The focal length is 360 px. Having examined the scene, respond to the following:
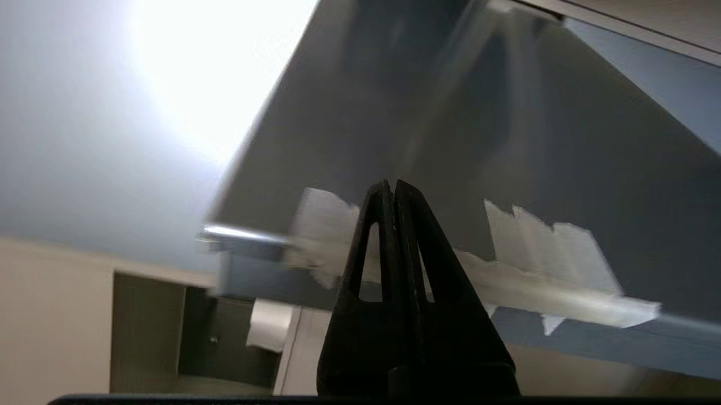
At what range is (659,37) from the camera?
0.651 m

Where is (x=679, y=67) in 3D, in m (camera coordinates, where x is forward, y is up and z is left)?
(0.618, 0.234, -0.548)

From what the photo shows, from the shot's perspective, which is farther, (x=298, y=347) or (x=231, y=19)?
(x=298, y=347)

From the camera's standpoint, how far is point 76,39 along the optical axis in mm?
560

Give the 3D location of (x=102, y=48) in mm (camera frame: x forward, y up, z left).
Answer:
(566, 243, 410)

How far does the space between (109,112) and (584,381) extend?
128.1cm

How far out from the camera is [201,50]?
1.884 feet

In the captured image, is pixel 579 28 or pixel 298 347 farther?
pixel 298 347

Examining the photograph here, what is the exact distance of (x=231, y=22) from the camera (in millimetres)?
562

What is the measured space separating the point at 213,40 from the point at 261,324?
0.618 meters

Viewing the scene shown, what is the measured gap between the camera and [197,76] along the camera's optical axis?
58.9cm

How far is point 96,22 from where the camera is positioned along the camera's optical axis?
553 millimetres

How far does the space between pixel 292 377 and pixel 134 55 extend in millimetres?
785

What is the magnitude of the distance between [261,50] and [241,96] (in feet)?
0.269

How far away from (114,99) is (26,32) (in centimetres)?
14.6

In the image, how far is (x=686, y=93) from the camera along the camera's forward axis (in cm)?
63.2

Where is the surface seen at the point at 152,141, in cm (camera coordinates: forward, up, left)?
(62.5, 10.6, 36.4)

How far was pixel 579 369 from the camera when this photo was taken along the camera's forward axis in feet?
3.171

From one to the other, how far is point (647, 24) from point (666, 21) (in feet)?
0.118

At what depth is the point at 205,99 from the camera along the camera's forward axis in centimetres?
60.3
